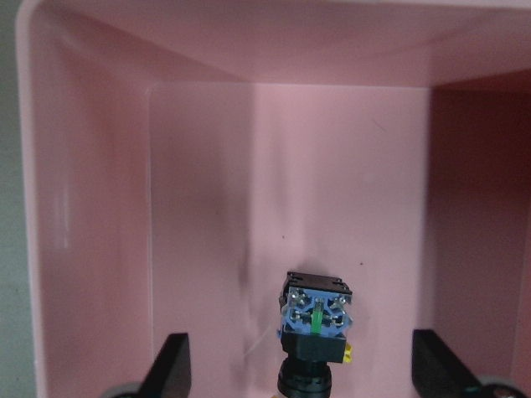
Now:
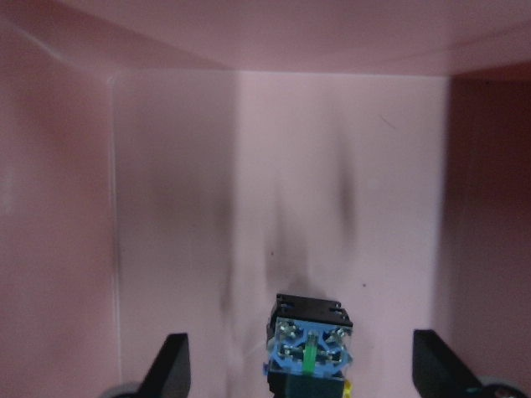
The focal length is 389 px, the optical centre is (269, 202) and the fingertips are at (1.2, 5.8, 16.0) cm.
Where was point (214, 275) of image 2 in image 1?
[234, 255]
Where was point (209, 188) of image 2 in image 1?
[230, 182]
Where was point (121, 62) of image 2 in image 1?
[156, 76]
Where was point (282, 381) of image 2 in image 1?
[294, 341]
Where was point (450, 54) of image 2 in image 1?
[430, 69]
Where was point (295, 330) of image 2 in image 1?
[304, 298]
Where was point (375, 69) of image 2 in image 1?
[368, 81]
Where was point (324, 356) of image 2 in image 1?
[329, 320]
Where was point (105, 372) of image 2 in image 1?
[139, 341]
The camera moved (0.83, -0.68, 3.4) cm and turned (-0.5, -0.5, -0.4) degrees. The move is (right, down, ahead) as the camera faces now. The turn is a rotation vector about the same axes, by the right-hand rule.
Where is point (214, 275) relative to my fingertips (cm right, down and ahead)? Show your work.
Match in image 1: (234, 255)
Lens distortion: small
With the camera's turn undone = (234, 255) rotated by (0.5, 0.5, 0.4) degrees = (237, 251)
Disparity in y = 251 - 275 = -24 px
Pixels from centre = 251 - 202 = 49 px
Depth = (focal length * move down - pixels from centre * move ahead) / disparity = (389 * (-0.68) - 49 * 3.4) / (-24) = (-264.52 - 166.6) / (-24) = -431.12 / (-24) = 18.0 cm
Right of the camera = (x - centre x) * depth / focal length = (214 - 269) * 18.0 / 389 = -2.5 cm
Down from the camera = (y - centre y) * depth / focal length = (275 - 202) * 18.0 / 389 = 3.4 cm
From the fingertips = (right, down, depth) - fingertips = (-2.5, 3.4, 18.0) - (1.2, 5.8, 16.0) = (-3.7, -2.4, 2.0) cm
Between the fingers? no
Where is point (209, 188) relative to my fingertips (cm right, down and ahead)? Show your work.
Match in image 1: (230, 182)
Lens distortion: small
With the camera's turn undone = (230, 182) rotated by (0.5, 0.5, 0.4) degrees = (234, 178)
Disparity in x = 234 - 209 = 25 px
Pixels from centre = 234 - 269 = -35 px
Depth = (focal length * move right - pixels from centre * move ahead) / disparity = (389 * 0.83 - (-35) * 3.4) / 25 = (322.87 - (-119)) / 25 = 441.87 / 25 = 17.7 cm
Right of the camera = (x - centre x) * depth / focal length = (209 - 269) * 17.7 / 389 = -2.7 cm
Down from the camera = (y - centre y) * depth / focal length = (188 - 202) * 17.7 / 389 = -0.6 cm
From the fingertips = (right, down, depth) - fingertips = (-2.7, -0.6, 17.7) - (1.2, 5.8, 16.0) = (-3.9, -6.4, 1.7) cm
Between the fingers? no
